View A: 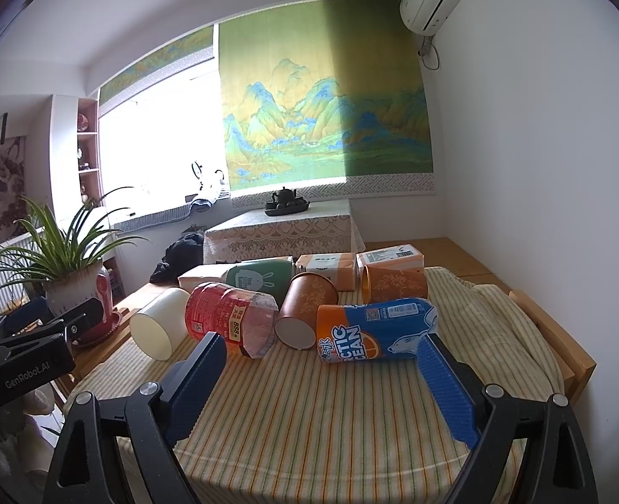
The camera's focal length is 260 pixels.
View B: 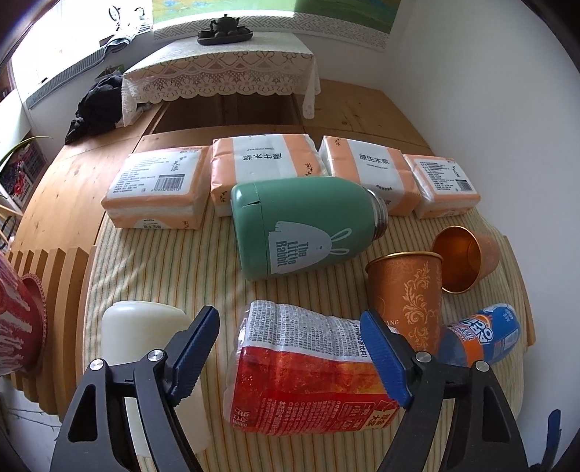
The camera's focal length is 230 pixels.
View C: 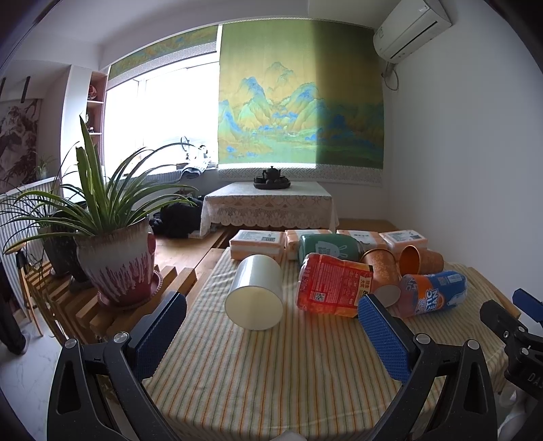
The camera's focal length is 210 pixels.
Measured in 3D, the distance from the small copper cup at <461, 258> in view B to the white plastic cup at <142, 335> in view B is 305mm.
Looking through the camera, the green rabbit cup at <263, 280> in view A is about 389mm away.
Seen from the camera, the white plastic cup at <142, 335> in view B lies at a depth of 98mm.
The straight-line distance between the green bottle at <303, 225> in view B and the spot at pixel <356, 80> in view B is 1658mm.
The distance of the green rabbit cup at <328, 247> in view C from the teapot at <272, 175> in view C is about 1052mm.
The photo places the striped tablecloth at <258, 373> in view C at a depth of 192mm.
